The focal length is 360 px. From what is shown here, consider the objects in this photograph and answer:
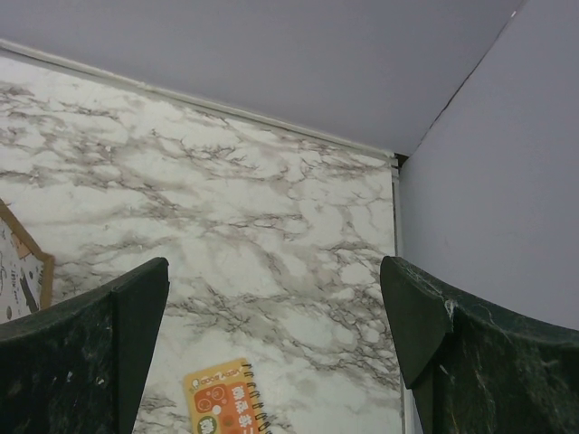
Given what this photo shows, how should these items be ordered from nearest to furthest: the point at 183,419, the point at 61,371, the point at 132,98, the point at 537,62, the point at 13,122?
the point at 61,371 < the point at 183,419 < the point at 537,62 < the point at 13,122 < the point at 132,98

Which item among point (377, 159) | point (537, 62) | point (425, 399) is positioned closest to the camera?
point (425, 399)

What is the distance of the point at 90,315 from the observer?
88 mm

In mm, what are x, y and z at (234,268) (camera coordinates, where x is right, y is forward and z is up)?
(-84, 529, -75)

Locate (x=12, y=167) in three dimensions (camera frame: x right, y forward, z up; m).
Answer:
(-0.417, 0.526, 0.076)

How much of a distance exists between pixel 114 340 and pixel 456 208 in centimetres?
55.4

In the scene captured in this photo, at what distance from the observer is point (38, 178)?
526 mm

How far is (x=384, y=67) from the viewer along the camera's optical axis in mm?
617

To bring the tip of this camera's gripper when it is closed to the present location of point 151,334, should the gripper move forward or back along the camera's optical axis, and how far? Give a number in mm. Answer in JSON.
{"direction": "back", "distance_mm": 22}

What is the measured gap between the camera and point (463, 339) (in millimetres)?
82

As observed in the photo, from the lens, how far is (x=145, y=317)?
0.397 ft

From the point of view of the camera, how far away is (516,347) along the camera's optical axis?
0.208 feet

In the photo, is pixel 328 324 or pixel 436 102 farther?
pixel 436 102

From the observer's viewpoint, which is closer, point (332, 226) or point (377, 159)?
point (332, 226)

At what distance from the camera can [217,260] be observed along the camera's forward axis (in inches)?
20.82

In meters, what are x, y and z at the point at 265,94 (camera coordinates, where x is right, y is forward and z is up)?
(-0.050, 0.686, 0.240)

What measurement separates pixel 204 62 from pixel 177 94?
0.088 metres

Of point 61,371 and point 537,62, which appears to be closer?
point 61,371

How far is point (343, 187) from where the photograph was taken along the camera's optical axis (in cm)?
66.7

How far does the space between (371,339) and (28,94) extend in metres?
0.694

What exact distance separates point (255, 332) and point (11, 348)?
1.460 feet

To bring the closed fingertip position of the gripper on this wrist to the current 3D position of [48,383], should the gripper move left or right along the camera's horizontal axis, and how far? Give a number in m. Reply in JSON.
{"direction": "left", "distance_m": 0.043}

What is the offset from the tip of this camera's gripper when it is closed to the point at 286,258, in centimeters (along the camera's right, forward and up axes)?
(-0.1, 41.0, -4.3)

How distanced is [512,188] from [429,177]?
0.218 meters

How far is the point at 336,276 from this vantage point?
56.4cm

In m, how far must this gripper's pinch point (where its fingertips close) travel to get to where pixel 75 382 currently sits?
0.083

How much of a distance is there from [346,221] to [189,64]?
0.406m
